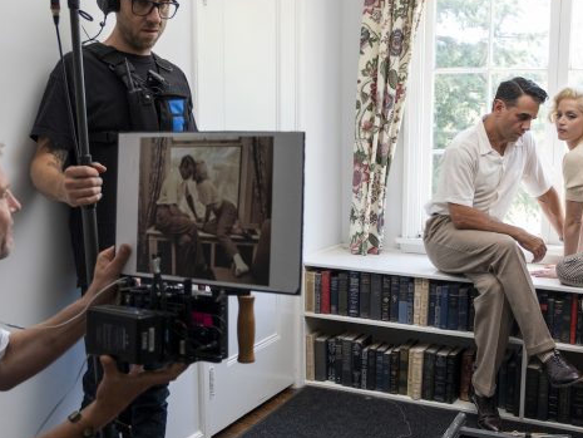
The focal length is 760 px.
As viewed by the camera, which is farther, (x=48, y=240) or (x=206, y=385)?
(x=206, y=385)

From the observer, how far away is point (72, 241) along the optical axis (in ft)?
7.21

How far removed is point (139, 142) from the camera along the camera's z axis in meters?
1.47

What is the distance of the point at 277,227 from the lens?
50.7 inches

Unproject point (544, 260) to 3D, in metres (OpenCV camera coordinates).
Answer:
(1.22, 0.20, 3.61)

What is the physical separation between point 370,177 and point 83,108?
2.30m

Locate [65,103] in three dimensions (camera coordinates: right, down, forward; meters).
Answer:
(-0.59, -0.30, 2.01)

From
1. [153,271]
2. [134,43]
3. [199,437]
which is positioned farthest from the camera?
[199,437]

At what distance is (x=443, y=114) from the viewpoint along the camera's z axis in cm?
389

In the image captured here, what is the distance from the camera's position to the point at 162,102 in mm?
2107

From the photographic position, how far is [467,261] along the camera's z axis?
3199 mm

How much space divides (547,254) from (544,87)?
80 cm

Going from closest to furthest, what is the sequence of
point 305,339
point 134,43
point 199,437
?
point 134,43, point 199,437, point 305,339

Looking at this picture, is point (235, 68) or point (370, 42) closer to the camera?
point (235, 68)

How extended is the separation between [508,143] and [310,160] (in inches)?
36.7

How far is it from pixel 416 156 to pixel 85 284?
238cm

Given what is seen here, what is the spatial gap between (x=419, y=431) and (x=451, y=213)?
923mm

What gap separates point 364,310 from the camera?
11.6 ft

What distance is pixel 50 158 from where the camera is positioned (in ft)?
6.61

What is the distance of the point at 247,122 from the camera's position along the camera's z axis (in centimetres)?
315

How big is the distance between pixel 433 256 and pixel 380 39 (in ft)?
3.77

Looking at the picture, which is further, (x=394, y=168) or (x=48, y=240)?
(x=394, y=168)

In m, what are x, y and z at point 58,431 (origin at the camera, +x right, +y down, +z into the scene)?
(-0.39, 0.36, 1.28)
